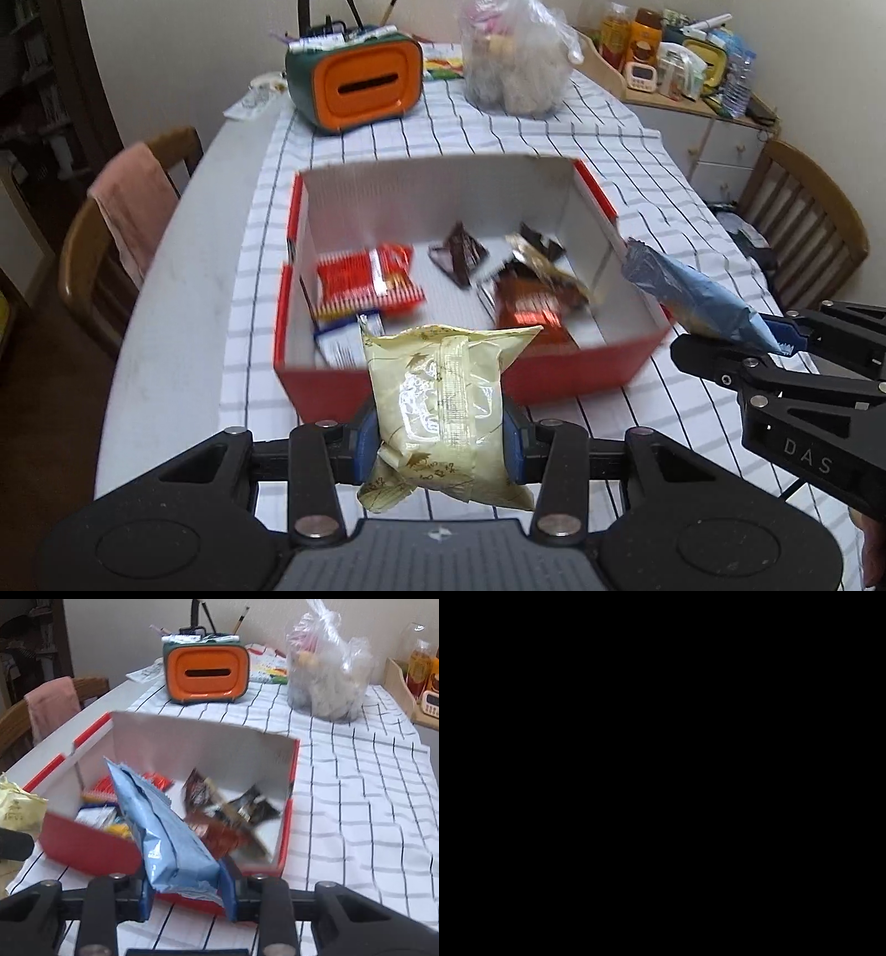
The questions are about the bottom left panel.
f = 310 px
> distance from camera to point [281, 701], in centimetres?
74 cm
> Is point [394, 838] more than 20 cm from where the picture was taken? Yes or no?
Yes
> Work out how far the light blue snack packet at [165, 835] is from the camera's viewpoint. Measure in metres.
0.12 m
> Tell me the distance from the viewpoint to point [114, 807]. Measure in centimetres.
38 cm
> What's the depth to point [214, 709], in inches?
27 in
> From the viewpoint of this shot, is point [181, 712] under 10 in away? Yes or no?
No
